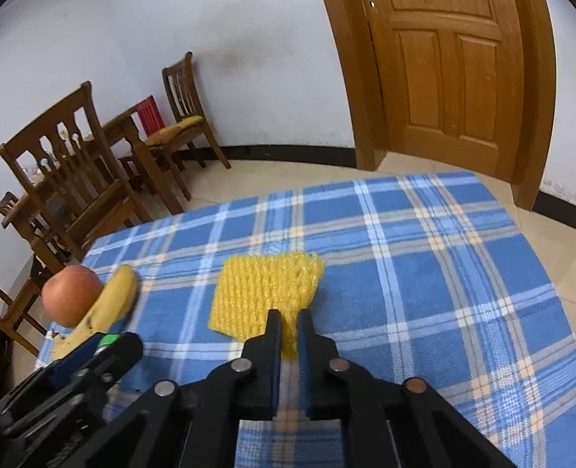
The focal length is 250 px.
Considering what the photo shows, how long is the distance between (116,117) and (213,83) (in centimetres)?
77.5

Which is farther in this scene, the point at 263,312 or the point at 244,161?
the point at 244,161

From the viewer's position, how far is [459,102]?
0.913 meters

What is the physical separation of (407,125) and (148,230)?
1.370 m

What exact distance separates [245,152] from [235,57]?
0.719 m

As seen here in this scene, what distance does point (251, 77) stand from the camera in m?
1.259

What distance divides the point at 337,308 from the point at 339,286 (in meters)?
0.018

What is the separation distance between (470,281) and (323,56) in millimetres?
1211

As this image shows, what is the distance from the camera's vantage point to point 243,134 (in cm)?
162.9

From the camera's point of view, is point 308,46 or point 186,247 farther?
point 308,46

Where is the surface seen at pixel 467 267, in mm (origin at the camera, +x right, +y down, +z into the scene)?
(133, 22, 151)

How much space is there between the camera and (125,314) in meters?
0.188

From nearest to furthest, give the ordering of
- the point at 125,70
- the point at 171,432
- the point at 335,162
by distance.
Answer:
the point at 171,432 → the point at 335,162 → the point at 125,70

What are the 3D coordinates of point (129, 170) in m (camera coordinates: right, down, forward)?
(-1.468, -0.625, 1.964)

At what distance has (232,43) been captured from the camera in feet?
3.689

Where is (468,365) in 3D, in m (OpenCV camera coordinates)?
(0.106, 0.074, 0.103)

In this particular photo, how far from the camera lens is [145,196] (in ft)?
6.412

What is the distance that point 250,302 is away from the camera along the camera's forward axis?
14.8 centimetres

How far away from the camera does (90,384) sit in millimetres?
71

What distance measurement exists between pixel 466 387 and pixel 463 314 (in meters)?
0.049

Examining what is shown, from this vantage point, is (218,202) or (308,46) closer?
(308,46)

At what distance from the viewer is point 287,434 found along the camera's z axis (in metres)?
0.104

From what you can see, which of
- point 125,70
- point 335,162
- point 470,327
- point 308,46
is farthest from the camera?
point 125,70
